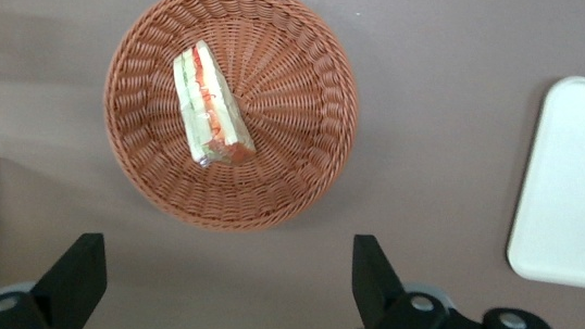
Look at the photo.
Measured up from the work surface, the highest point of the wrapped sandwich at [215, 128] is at 12.1 centimeters.
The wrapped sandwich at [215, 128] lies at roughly 43.2 centimeters from the camera.
